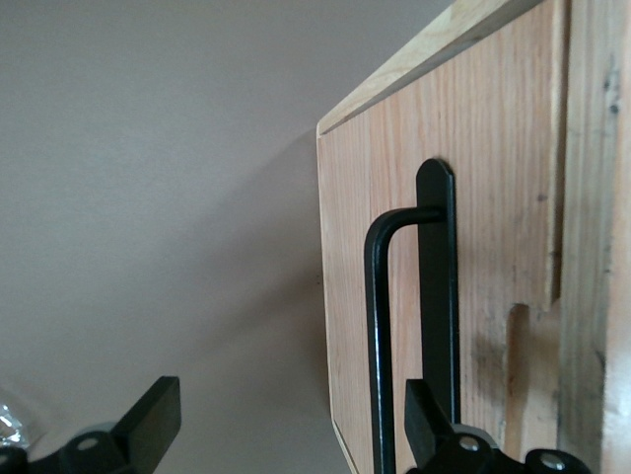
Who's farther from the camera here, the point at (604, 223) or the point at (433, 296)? point at (433, 296)
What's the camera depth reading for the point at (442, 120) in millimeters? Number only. 165
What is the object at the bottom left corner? A black gripper finger
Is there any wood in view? Yes, there is a light wooden panel on the right.
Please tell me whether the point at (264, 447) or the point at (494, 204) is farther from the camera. point at (264, 447)
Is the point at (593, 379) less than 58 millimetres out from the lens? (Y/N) N
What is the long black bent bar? It is a handle.
